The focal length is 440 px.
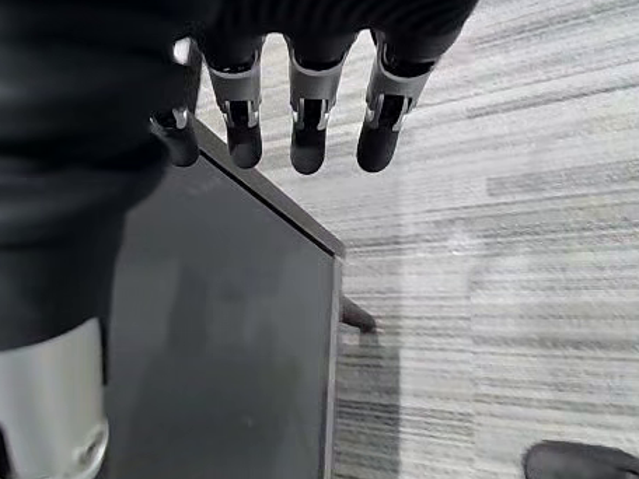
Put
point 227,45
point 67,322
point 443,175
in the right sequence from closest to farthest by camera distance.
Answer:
point 67,322 → point 227,45 → point 443,175

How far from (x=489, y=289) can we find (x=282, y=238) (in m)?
0.358

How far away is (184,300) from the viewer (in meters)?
0.234

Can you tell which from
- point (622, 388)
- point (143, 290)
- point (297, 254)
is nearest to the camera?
point (143, 290)

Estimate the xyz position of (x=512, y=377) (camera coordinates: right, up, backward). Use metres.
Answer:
(0.230, -0.167, -0.552)

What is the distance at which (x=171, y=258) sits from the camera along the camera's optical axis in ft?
0.749

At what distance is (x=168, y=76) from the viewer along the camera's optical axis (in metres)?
0.064

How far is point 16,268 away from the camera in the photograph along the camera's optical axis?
57mm

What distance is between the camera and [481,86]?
0.694 meters

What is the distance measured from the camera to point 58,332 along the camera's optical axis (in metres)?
0.066

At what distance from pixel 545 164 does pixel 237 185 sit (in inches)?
18.98

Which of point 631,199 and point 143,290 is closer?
point 143,290

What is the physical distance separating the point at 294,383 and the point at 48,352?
29.3cm

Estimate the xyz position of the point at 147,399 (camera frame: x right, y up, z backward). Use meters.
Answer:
(-0.084, -0.078, -0.205)

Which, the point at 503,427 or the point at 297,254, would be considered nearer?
the point at 297,254

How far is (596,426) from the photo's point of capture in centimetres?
50.8

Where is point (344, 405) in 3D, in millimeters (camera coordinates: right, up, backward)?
(34, -235, -621)

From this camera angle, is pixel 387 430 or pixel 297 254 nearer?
pixel 297 254

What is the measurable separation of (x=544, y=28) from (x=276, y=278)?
0.594 meters

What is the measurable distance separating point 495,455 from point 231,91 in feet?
1.780

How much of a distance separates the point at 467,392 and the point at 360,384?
138 millimetres

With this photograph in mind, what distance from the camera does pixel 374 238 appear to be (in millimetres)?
682

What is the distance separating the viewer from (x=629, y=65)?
2.038 feet
